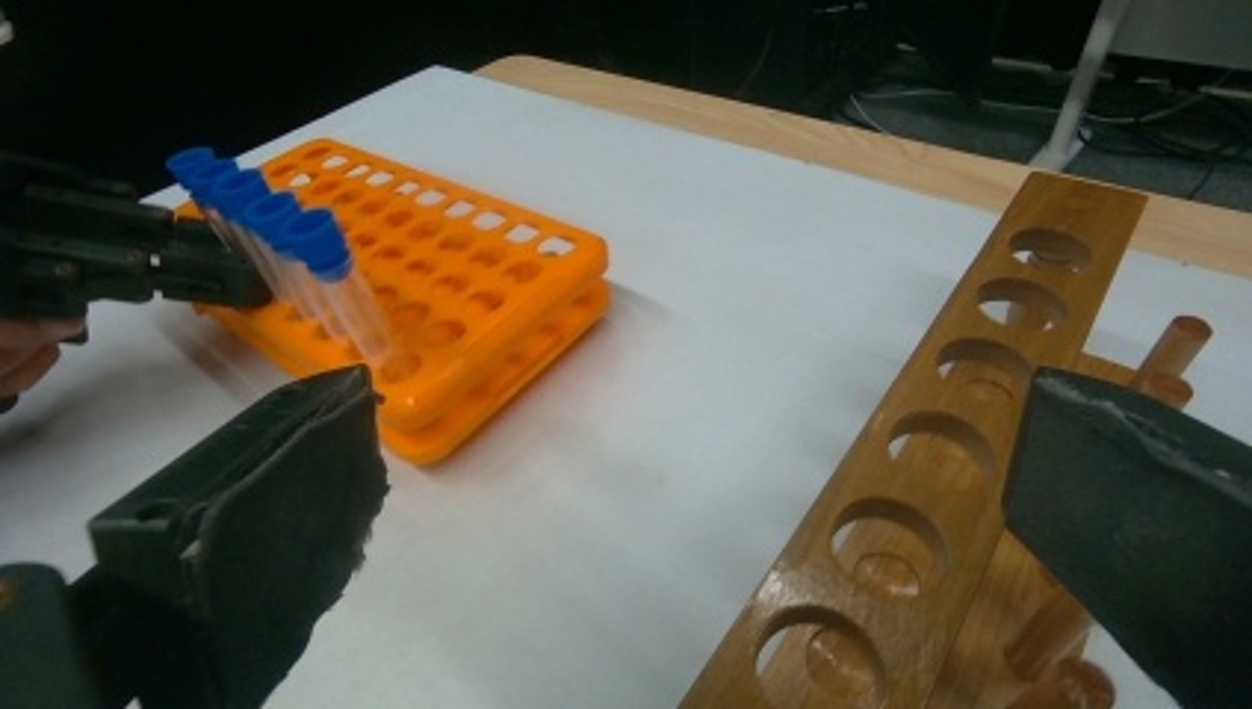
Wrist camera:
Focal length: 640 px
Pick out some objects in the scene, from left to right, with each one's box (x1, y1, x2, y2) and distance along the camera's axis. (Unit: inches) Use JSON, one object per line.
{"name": "orange test tube rack", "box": [201, 139, 608, 464], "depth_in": 10.7}
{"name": "test tube with blue cap", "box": [283, 207, 393, 366], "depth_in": 7.6}
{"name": "wooden test tube rack", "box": [682, 174, 1208, 709], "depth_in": 7.5}

